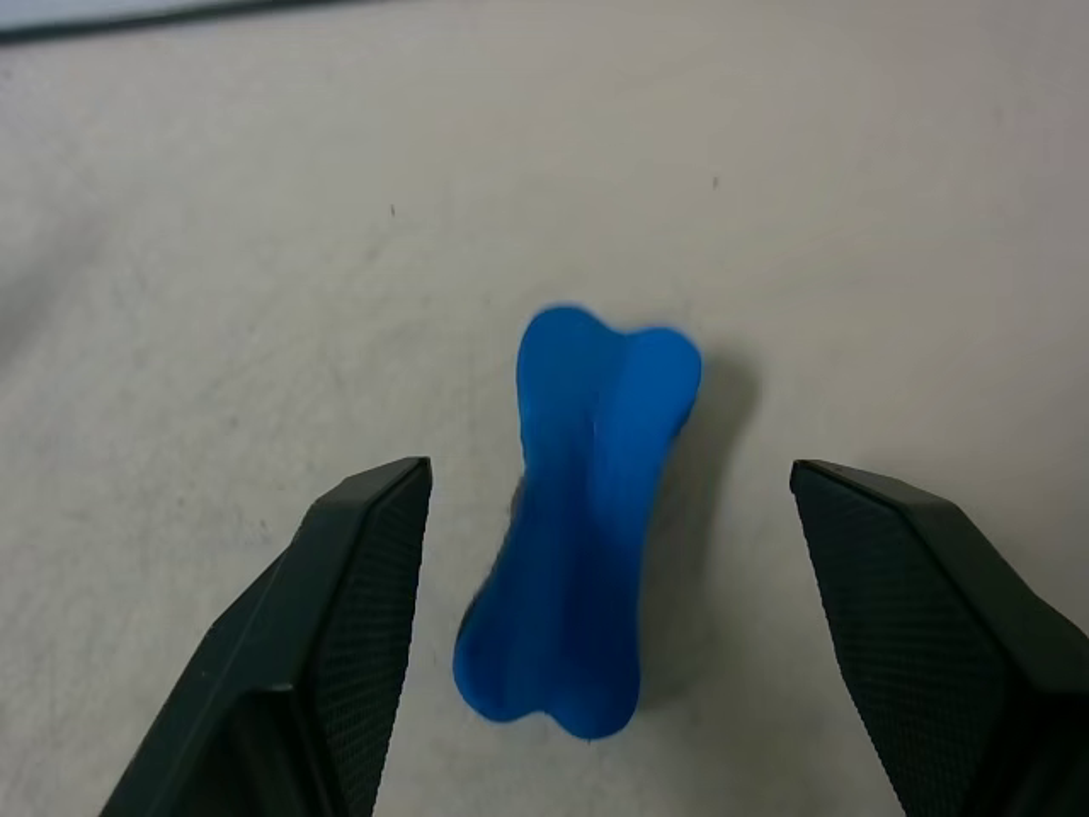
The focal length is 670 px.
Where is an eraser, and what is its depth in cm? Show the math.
Position in the image: (582, 530)
Endpoints: (539, 709), (613, 328)
Apparent size = √((613 − 539)² + (709 − 328)²) = 388 px
Real size ≈ 6.6 cm
Depth = focal length × real size / apparent size = 670 × 6.6 / 388 = 11.4 cm
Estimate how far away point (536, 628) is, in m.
0.100
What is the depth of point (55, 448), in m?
0.145
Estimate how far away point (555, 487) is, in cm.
11.3
